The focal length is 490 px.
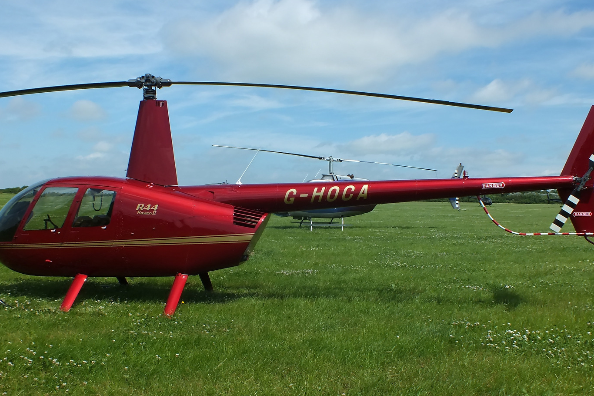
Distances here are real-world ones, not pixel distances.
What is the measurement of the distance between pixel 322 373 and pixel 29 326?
3956 millimetres

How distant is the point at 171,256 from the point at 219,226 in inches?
36.4

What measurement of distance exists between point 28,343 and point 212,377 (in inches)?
88.0

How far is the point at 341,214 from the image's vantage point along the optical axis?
81.2ft

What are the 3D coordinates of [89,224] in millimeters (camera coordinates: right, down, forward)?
(-3407, 433, 8055)

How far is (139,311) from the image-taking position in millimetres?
7687

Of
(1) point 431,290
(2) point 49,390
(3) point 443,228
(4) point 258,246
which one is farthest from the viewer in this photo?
(3) point 443,228

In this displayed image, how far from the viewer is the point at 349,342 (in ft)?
20.6

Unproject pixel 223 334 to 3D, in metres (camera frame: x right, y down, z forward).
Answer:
(-0.98, 1.83, 6.53)

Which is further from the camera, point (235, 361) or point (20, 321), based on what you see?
point (20, 321)

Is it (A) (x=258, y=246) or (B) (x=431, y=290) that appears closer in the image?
(B) (x=431, y=290)

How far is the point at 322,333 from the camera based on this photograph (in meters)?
6.67

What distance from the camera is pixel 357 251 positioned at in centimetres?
1607

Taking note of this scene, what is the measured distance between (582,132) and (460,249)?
9.00 metres

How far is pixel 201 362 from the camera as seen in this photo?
17.9 ft

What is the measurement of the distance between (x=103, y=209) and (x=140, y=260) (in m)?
1.04

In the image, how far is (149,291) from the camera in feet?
31.2

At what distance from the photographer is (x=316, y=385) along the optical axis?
16.3ft

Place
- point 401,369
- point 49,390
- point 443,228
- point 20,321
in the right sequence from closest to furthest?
point 49,390 → point 401,369 → point 20,321 → point 443,228

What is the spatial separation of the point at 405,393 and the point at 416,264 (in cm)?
878

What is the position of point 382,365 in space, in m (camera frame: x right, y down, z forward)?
(0.99, 1.93, 5.58)

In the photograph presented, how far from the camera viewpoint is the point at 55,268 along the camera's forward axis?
819 cm
